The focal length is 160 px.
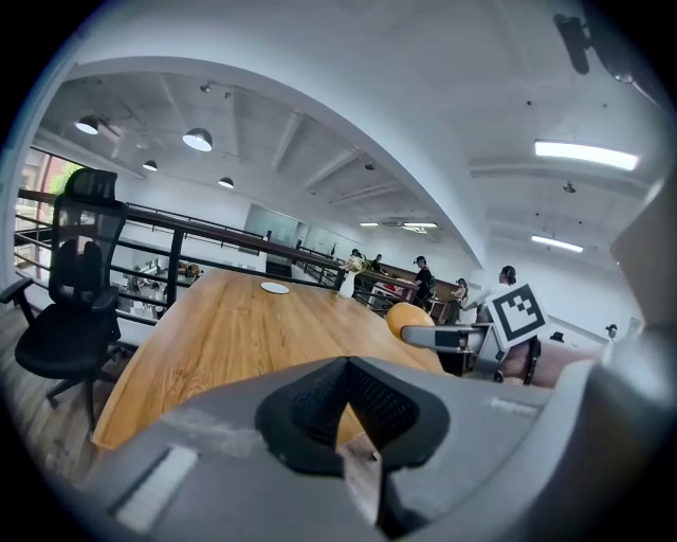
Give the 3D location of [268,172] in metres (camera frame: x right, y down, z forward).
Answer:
(-2.664, -3.728, 5.017)

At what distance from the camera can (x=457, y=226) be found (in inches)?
90.17

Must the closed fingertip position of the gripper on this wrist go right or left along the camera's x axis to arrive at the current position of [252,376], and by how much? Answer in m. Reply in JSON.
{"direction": "left", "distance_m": 0.195}

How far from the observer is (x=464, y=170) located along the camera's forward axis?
2.191 meters

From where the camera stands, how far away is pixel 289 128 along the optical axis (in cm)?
287.9

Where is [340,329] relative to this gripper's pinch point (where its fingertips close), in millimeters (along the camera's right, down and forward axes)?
(-9, 186, 536)

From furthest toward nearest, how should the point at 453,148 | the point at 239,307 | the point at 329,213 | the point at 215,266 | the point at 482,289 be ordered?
the point at 329,213 → the point at 482,289 → the point at 453,148 → the point at 215,266 → the point at 239,307

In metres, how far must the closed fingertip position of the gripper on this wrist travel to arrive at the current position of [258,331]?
0.437

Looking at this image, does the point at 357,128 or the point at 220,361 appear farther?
the point at 357,128

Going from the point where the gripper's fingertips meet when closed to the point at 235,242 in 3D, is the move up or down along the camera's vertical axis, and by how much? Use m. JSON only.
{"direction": "up", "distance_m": 0.252}

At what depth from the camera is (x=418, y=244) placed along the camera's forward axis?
5.408 metres

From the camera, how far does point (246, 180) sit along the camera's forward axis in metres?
4.766

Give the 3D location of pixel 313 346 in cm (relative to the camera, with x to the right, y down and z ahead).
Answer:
(-8.3, 23.1, 46.7)

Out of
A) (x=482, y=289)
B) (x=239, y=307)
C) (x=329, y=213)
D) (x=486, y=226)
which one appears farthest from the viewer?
(x=329, y=213)

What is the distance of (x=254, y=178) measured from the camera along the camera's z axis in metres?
4.860

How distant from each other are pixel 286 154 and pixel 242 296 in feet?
17.469

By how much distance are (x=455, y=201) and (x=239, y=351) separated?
3.133m

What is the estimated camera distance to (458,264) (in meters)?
4.471

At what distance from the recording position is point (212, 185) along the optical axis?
426.9 centimetres

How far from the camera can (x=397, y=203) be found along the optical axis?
187.95 inches

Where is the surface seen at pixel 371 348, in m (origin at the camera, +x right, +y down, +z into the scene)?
(0.118, 0.285, 0.558)

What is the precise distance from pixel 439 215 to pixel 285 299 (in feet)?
8.185

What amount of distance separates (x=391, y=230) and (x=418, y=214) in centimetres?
147.9

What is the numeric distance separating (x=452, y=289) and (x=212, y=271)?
5711 millimetres

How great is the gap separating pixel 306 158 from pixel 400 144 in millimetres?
3884

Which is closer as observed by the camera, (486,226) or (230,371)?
(230,371)

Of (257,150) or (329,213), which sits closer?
(257,150)
